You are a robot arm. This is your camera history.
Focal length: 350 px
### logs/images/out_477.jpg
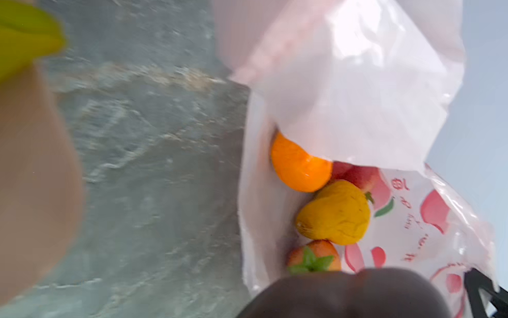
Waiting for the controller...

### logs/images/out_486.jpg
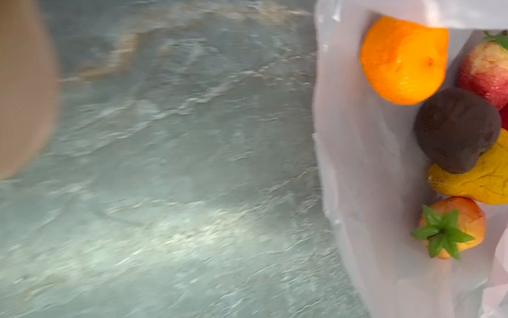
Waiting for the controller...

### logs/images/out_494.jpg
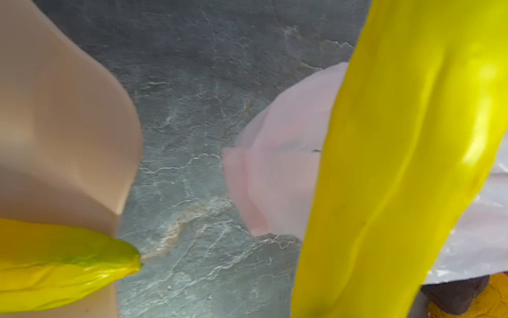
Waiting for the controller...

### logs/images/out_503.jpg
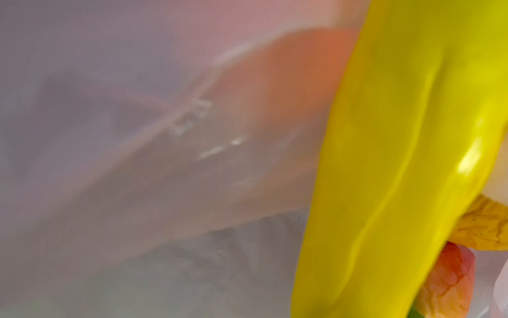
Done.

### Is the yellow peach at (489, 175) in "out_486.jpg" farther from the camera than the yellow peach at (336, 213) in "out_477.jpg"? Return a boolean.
False

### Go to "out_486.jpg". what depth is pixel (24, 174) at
0.182 m.

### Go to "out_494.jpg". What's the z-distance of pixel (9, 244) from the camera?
0.151 m.

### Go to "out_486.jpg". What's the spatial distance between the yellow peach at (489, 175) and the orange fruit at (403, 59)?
0.132 m.

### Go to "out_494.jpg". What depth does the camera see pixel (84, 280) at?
0.149 m.

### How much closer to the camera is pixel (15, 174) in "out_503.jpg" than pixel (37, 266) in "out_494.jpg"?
0.023 m.

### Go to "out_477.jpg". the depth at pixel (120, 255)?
0.202 m.

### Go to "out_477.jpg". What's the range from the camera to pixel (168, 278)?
0.233 m.

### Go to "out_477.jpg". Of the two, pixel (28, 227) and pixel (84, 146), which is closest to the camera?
Pixel (28, 227).

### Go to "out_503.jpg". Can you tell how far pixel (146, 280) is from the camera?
0.149 m.

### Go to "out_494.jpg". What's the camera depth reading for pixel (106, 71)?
0.150 m.

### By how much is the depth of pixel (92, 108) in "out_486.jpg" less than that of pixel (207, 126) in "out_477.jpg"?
0.043 m.

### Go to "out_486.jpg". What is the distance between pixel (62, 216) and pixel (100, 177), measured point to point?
0.024 m.

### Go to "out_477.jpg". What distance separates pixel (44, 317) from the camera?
0.178 m.

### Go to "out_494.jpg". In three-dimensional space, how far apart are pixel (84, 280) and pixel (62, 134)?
0.059 m.

